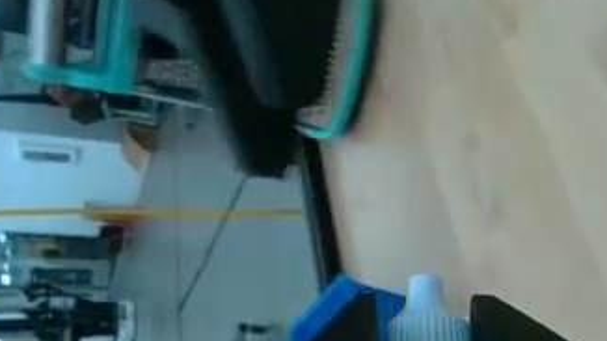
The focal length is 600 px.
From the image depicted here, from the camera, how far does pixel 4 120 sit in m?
5.122

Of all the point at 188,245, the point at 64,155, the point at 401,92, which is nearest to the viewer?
the point at 401,92

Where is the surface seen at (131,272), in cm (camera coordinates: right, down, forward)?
(-154.1, 93.3, 558.7)

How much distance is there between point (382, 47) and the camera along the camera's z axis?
0.509 metres

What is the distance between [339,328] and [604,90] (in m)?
0.250

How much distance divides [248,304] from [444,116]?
320.9 cm

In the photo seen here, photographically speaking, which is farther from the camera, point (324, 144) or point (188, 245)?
point (188, 245)

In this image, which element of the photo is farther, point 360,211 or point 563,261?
point 360,211

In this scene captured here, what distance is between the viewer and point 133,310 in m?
5.310

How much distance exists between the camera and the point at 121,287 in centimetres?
546.1

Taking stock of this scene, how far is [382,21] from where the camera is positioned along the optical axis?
51.4 centimetres

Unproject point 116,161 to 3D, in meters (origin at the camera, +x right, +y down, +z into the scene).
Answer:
(-1.655, -0.074, 5.610)

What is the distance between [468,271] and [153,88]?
0.917ft

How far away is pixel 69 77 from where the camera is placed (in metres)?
0.468

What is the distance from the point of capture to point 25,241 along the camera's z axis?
5.090 meters

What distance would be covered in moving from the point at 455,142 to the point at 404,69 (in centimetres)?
9.8

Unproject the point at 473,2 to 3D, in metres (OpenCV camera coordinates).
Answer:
(0.112, -0.110, 0.394)

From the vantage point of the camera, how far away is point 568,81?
1.008 ft

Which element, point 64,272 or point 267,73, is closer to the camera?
point 267,73

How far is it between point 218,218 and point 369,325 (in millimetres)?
4161

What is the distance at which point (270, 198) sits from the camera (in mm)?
3283

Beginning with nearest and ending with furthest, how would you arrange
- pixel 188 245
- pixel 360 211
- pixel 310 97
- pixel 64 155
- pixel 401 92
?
pixel 310 97 < pixel 401 92 < pixel 360 211 < pixel 188 245 < pixel 64 155

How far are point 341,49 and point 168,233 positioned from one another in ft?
16.166
